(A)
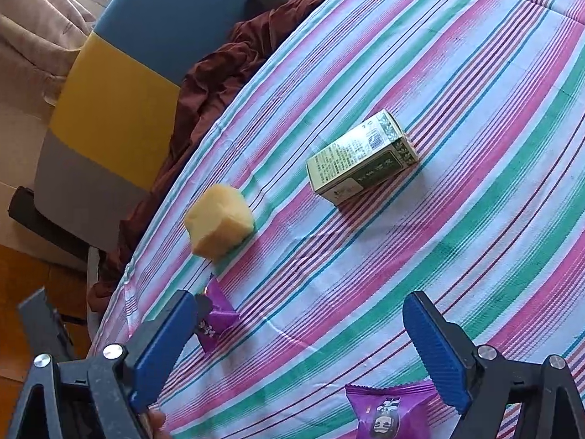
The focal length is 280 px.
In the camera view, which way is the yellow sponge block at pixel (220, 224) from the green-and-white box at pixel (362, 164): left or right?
left

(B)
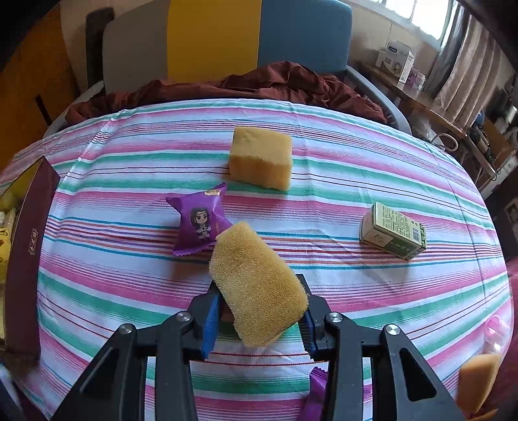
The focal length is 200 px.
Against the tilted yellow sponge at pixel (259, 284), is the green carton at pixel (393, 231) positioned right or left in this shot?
right

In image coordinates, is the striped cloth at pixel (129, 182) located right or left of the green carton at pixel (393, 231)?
left

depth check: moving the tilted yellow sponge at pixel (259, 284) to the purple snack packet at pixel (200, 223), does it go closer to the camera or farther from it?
farther

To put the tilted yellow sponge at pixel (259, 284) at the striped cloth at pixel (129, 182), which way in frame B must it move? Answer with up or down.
up

